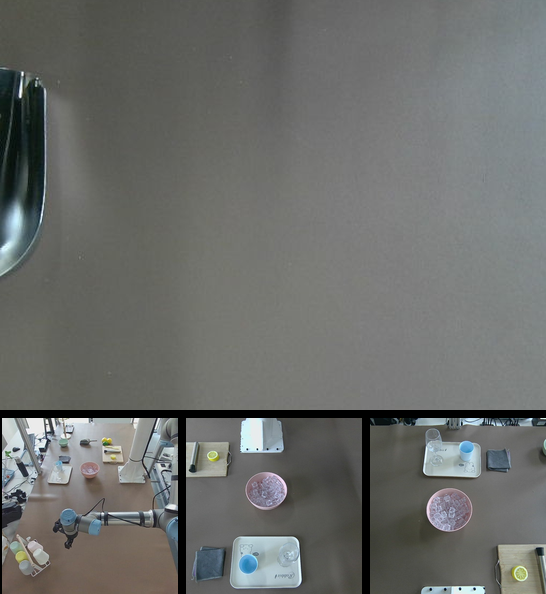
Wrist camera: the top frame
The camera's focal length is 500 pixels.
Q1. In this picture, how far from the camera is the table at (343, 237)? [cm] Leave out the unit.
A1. 34.9

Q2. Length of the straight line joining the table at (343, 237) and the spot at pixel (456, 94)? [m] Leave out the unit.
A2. 0.126

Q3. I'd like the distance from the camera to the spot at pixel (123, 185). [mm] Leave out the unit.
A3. 340

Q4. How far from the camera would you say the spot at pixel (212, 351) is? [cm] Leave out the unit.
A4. 34.6

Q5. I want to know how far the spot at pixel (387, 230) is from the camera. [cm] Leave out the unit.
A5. 35.0

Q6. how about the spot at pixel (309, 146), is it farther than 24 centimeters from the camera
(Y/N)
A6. Y

